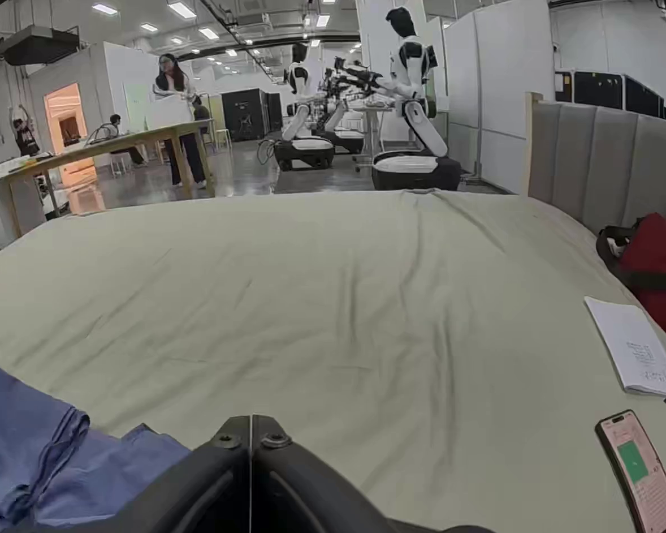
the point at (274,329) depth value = 414 mm
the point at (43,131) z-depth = 4876 mm
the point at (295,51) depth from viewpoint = 3233 mm
